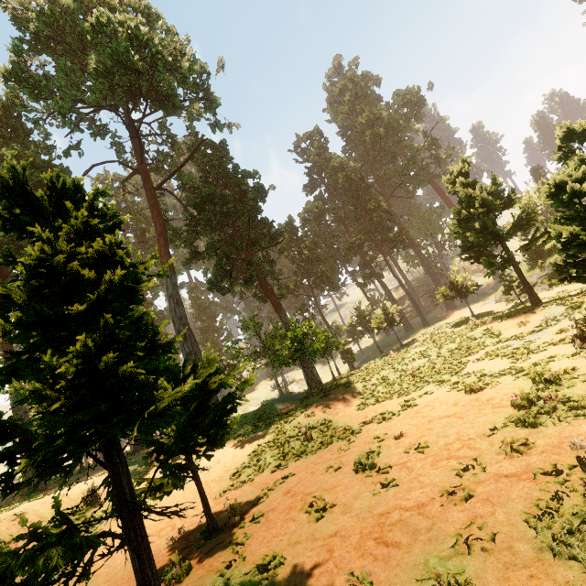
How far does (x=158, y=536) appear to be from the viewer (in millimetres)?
10773

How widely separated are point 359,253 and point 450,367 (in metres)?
29.0

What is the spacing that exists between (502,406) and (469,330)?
12.1m

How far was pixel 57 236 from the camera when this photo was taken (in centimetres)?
531

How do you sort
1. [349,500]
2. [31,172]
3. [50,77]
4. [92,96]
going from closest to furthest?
[349,500] < [50,77] < [92,96] < [31,172]

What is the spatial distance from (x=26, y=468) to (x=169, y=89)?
110 ft

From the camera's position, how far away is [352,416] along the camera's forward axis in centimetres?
1524

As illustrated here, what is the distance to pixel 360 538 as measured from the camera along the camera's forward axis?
5984mm

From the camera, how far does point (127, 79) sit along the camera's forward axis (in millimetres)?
22609

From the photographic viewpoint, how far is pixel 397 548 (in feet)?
17.6

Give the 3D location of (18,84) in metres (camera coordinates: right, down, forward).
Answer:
(-21.25, -16.14, 22.70)

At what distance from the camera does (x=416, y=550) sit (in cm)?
512

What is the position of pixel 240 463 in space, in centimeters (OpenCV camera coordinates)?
(-253, 822, 1410)

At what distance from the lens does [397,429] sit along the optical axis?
35.2ft

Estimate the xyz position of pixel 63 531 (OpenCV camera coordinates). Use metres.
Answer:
(-2.88, 3.00, 3.68)

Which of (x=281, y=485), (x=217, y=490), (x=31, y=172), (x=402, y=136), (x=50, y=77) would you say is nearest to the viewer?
(x=281, y=485)

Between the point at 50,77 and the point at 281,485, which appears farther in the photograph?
the point at 50,77

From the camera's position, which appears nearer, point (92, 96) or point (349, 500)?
point (349, 500)

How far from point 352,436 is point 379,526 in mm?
6143

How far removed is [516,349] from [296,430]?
11349 mm

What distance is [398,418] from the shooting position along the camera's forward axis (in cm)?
1177

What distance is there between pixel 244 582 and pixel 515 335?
1747 cm
